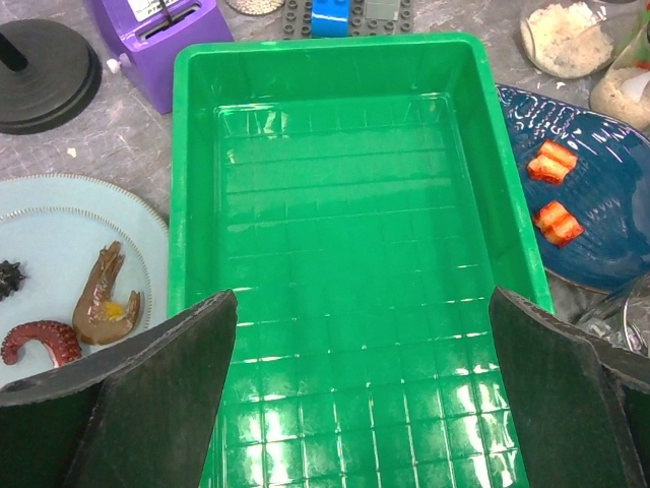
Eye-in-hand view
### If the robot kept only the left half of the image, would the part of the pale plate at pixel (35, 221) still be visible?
yes

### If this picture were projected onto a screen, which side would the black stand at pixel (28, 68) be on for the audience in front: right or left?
left

